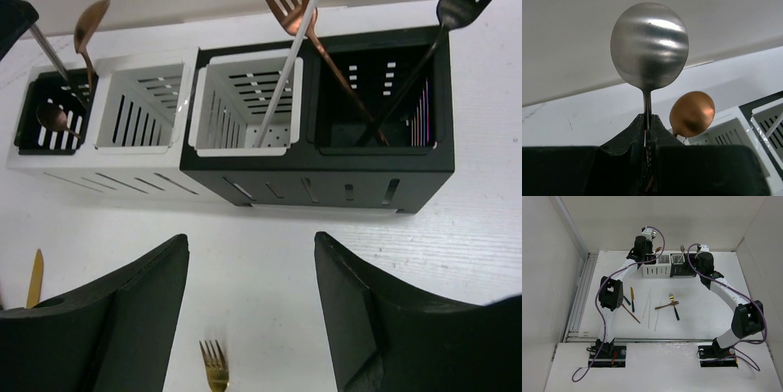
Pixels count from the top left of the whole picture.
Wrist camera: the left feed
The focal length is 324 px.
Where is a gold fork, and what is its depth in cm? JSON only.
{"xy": [213, 368], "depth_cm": 32.9}
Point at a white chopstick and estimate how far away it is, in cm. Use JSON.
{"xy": [283, 77], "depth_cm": 24.6}
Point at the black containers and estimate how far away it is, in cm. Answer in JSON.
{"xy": [326, 175], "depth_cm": 22.3}
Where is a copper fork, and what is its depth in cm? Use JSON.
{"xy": [295, 14], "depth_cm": 22.3}
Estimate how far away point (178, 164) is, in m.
0.25
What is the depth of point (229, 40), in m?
0.43
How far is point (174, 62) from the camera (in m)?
0.27
